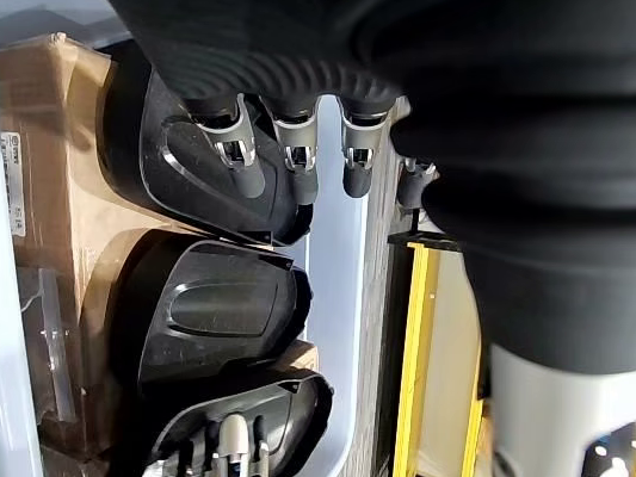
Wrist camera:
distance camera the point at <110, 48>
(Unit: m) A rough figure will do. 0.28 meters
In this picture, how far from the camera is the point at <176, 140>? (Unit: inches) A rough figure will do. 11 inches
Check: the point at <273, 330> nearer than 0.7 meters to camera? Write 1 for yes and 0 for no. 1
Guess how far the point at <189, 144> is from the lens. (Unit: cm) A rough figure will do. 29 centimeters
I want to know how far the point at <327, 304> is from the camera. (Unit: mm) 486 millimeters
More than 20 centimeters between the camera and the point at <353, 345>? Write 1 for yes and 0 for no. 1
